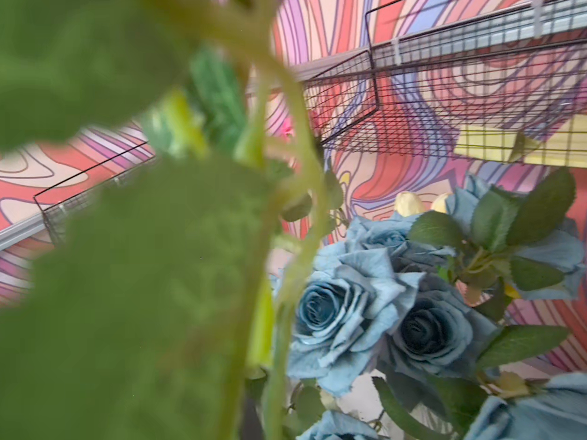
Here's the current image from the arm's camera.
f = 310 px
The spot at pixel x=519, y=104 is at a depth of 46.3 centimeters.
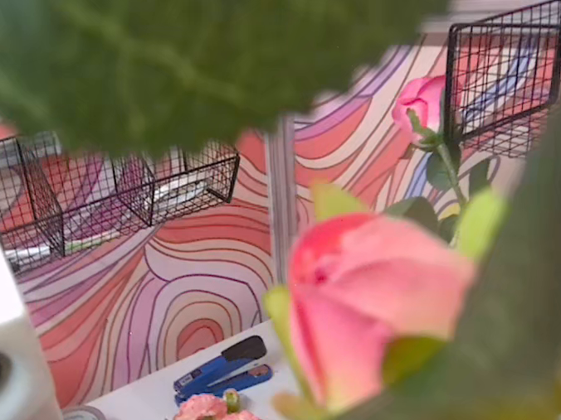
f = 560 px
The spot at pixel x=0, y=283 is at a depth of 10.7 centimeters.
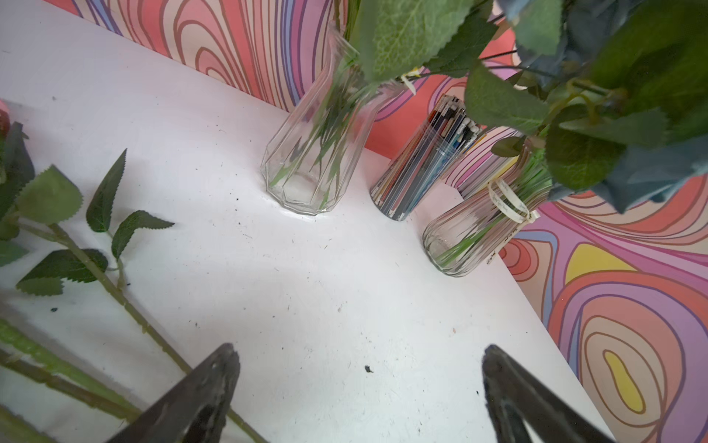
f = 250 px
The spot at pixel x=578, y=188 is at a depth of 12.4 centimeters.
